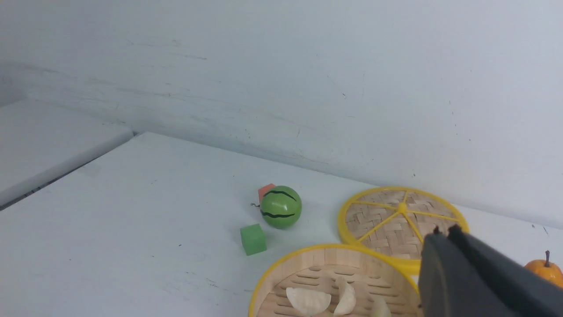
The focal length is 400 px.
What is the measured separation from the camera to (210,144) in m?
1.051

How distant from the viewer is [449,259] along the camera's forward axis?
0.307ft

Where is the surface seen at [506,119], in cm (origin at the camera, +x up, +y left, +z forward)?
(7.7, -35.9, 66.4)

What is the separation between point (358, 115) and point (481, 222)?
300 millimetres

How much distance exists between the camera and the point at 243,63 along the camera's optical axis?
87.3cm

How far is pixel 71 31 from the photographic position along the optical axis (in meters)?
1.075

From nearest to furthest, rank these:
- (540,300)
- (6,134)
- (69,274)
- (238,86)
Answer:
(540,300), (69,274), (238,86), (6,134)

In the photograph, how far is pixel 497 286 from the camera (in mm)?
84

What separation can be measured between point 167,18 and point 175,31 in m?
0.031

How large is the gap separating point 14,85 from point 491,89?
1482 millimetres

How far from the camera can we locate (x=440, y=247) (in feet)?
0.326

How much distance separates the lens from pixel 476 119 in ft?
2.257

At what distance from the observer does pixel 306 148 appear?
0.905 meters

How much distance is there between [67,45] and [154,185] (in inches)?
20.84

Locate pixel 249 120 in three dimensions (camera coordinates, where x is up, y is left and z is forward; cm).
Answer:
(10.8, 9.6, 94.6)

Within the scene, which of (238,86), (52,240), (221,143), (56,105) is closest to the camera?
(52,240)

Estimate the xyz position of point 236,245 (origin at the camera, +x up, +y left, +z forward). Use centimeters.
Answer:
(-14.2, 9.5, 70.8)

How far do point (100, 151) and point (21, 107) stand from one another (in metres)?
0.485

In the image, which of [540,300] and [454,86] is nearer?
[540,300]

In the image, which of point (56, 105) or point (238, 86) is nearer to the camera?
point (238, 86)

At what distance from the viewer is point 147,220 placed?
2.596 ft

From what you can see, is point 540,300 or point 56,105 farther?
point 56,105

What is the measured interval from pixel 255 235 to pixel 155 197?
30.1 cm
